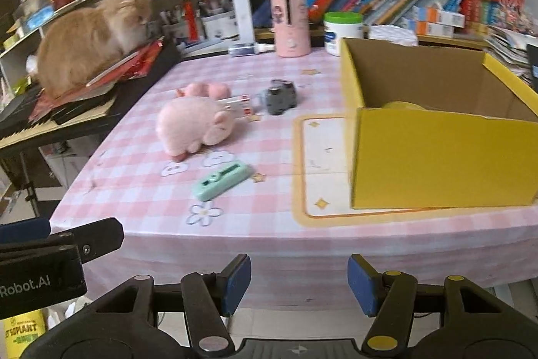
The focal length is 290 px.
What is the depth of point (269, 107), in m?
0.417
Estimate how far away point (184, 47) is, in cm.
75.2
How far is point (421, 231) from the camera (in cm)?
26.4
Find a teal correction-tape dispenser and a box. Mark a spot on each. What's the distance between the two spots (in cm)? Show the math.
Teal correction-tape dispenser: pixel (234, 173), depth ≈ 31.9 cm
Box: pixel (485, 141), depth ≈ 21.2 cm
Gap across the image ≈ 23.8 cm
Depth gap = 31.9 - 21.2 = 10.7 cm
Distance = √(gap across the image² + depth gap²) = √(23.8² + 10.7²) = 26.1 cm
